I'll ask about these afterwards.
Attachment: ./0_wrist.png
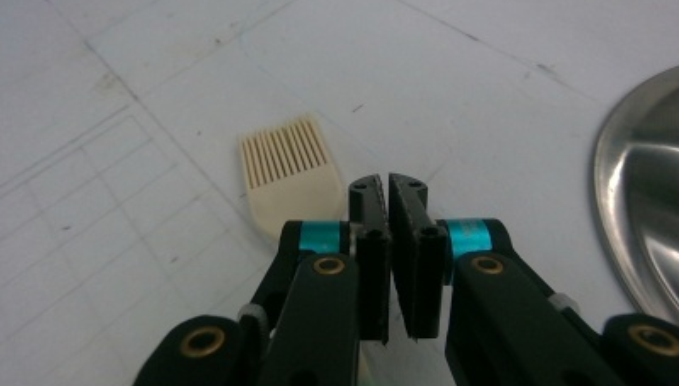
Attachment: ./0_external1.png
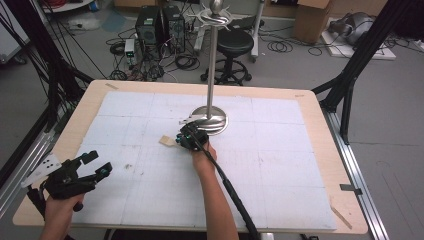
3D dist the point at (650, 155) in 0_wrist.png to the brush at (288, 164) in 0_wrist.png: 12 cm
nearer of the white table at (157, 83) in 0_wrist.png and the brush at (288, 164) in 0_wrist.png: the brush
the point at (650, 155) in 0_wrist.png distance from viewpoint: 12 cm
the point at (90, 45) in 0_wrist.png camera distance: 19 cm
